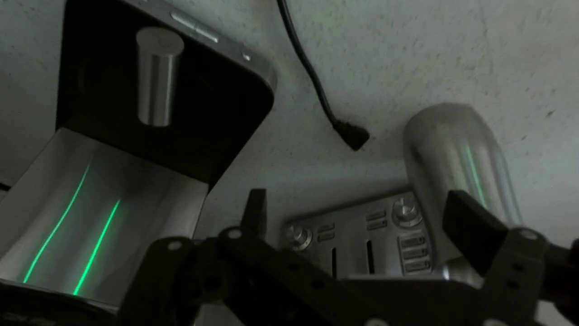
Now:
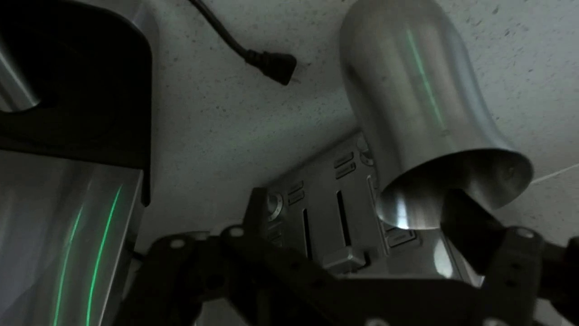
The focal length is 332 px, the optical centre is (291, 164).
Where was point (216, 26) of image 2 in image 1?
[322, 99]
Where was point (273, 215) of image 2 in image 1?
[301, 246]
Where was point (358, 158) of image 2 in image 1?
[390, 217]
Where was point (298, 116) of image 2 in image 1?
[348, 171]
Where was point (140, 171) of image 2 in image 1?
[206, 185]
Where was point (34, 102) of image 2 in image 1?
[167, 122]
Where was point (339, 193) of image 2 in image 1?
[369, 242]
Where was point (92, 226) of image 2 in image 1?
[165, 226]
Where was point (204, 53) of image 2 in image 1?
[298, 111]
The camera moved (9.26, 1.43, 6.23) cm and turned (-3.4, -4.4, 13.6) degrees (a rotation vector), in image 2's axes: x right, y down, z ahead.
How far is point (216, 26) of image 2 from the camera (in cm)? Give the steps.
Same point in image 1: (322, 99)
Lens distortion: small
With the camera's turn undone = (322, 99) rotated by (3.4, 4.4, -13.6) degrees = (329, 69)
Shift in x = 329 - 216 = 113 px
Pixels from centre = 329 - 291 = 38 px
Depth = (focal length * move right - pixels from centre * move ahead) / shift = (332 * 9.26 - 38 * 6.23) / 113 = (3074.32 - 236.74) / 113 = 2837.58 / 113 = 25.1 cm
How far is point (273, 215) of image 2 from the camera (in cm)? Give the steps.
Same point in image 1: (301, 246)
Lens distortion: small
With the camera's turn undone = (301, 246) rotated by (3.4, 4.4, -13.6) degrees = (343, 218)
Shift in x = 343 - 273 = 70 px
Pixels from centre = 343 - 291 = 52 px
Depth = (focal length * move right - pixels from centre * move ahead) / shift = (332 * 9.26 - 52 * 6.23) / 70 = (3074.32 - 323.96) / 70 = 2750.36 / 70 = 39.3 cm
